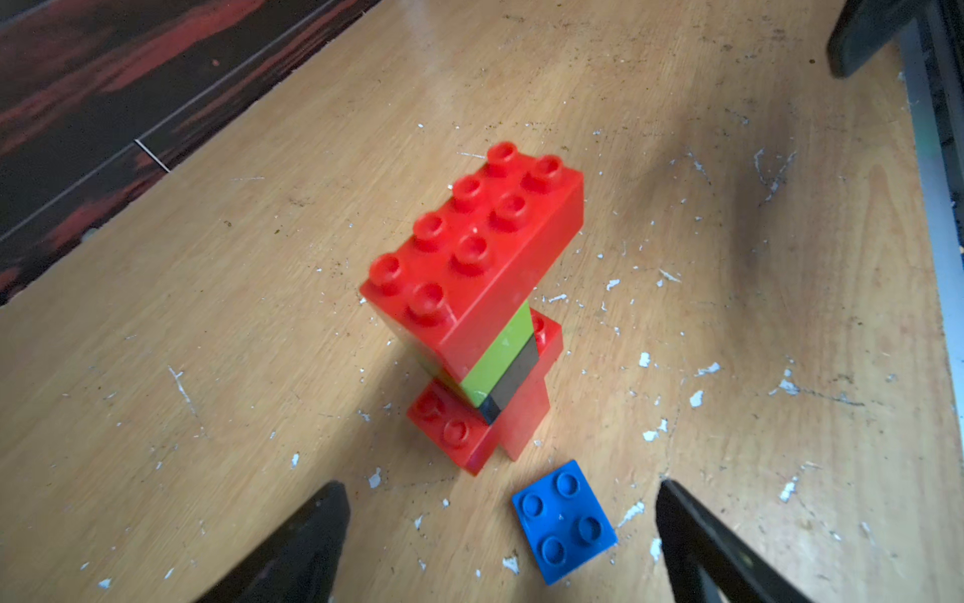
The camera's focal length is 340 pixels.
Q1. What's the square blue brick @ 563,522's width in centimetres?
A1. The square blue brick @ 563,522 is roughly 3.2 centimeters across.

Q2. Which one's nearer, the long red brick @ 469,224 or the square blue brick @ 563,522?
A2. Of the long red brick @ 469,224 and the square blue brick @ 563,522, the lower depth value goes to the long red brick.

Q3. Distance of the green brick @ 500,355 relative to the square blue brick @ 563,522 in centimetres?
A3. Going straight from the square blue brick @ 563,522 to the green brick @ 500,355 covers 8.0 centimeters.

